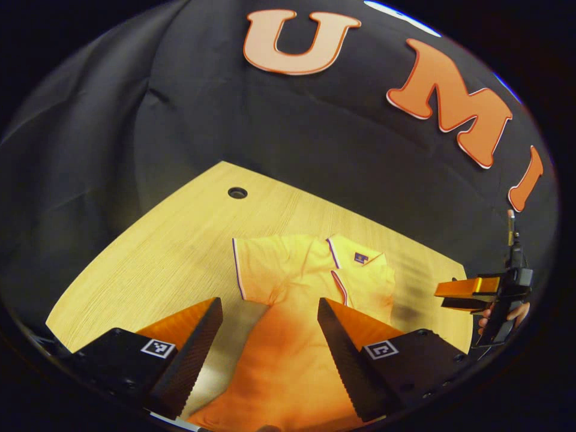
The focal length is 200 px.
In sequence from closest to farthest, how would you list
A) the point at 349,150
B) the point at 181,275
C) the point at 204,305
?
1. the point at 204,305
2. the point at 181,275
3. the point at 349,150

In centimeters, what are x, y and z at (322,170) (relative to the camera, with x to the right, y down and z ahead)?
(10.4, -15.2, 54.9)

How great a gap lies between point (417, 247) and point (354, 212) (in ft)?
0.906

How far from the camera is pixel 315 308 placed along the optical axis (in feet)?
1.007

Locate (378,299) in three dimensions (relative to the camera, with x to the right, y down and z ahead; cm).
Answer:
(20.0, 20.0, 34.6)

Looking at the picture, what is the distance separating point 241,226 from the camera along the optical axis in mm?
426

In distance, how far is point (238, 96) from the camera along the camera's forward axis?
43.7 cm

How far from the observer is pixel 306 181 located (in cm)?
59.3

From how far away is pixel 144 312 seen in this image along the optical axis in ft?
0.671

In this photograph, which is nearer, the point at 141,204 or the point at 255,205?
the point at 255,205

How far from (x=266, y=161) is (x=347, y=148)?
25.5cm

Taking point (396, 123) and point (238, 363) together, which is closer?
point (238, 363)

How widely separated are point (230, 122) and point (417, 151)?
0.550 metres

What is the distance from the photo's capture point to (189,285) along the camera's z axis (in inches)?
10.95

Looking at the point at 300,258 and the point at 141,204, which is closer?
the point at 300,258

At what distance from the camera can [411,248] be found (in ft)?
1.779

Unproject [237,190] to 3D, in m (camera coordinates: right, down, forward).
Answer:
(-0.144, -0.084, 0.531)

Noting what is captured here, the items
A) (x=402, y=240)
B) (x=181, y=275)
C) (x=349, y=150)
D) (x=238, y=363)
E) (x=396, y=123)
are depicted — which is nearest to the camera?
(x=238, y=363)

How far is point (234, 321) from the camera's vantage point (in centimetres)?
25.5

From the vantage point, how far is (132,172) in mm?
509

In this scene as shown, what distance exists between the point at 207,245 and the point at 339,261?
0.290m

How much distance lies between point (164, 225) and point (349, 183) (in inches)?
20.05

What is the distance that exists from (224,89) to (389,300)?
29.92 inches
